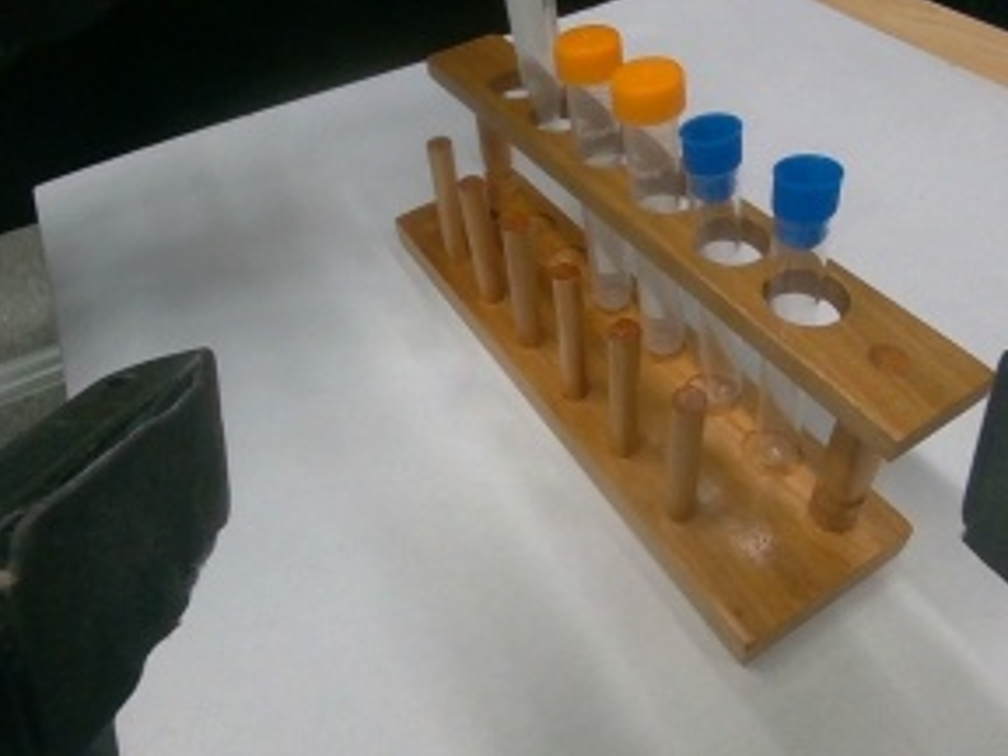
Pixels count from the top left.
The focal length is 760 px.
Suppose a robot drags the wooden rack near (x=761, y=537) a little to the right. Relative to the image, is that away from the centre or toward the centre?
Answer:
away from the centre
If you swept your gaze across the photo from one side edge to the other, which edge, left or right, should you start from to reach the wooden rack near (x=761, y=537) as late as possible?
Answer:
left
